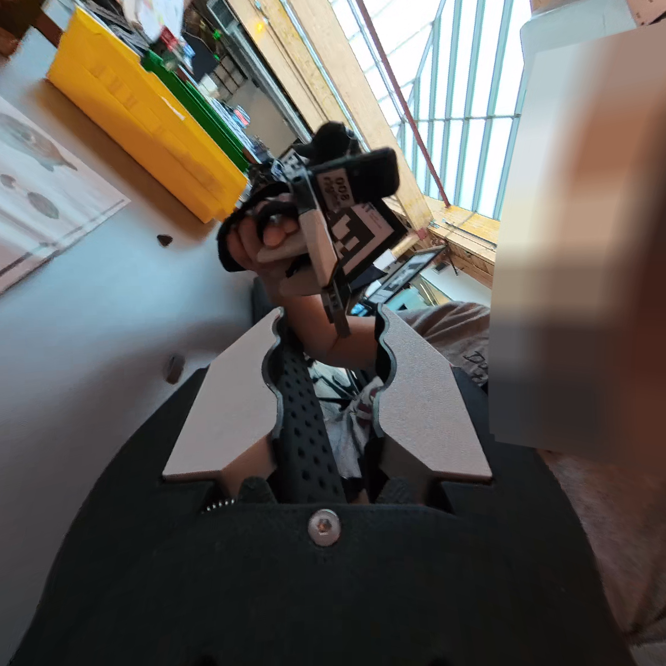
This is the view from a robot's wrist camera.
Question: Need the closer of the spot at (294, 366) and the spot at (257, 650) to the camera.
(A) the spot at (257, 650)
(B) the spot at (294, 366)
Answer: A

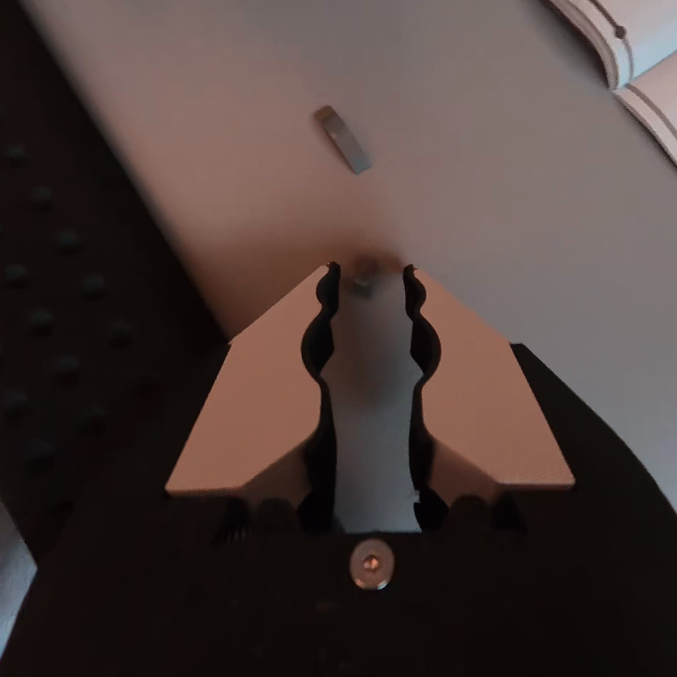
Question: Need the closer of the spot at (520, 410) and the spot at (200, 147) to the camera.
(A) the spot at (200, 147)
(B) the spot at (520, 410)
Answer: B

